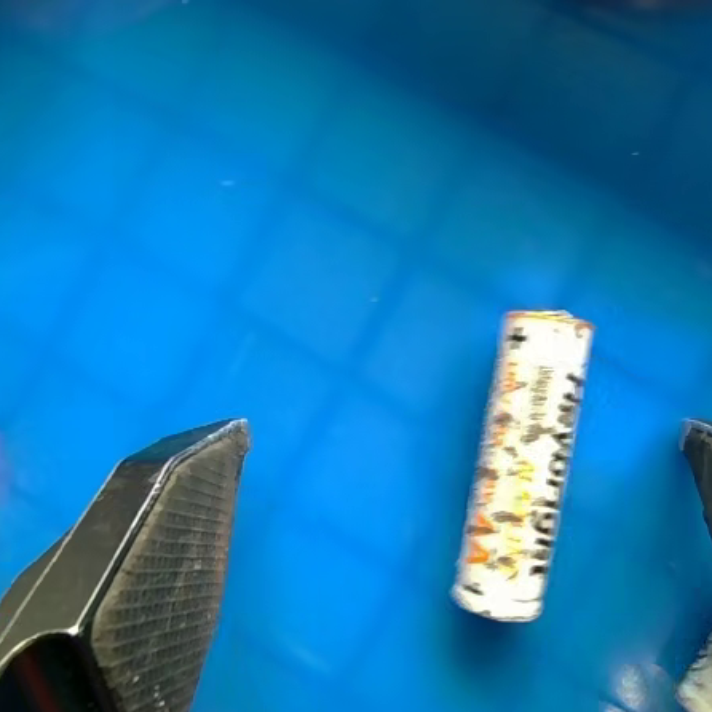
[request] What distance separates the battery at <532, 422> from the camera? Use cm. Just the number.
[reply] 9.9
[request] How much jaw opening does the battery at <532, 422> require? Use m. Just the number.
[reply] 0.014
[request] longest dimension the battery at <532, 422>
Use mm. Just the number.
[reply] 49
